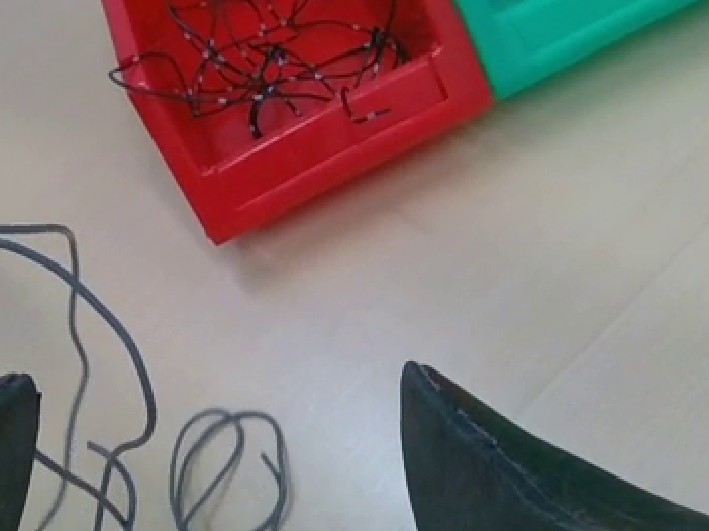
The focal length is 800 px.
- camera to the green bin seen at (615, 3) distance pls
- Around 12.0 inches
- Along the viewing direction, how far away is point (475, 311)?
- Around 11.6 inches
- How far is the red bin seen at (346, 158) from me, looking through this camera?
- Around 12.0 inches
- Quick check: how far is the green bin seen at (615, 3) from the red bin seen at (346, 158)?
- Around 4.4 inches
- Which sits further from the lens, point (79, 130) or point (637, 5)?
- Point (79, 130)
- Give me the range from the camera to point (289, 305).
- Around 12.4 inches
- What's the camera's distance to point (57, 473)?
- Around 11.8 inches
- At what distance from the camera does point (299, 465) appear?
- Around 11.0 inches
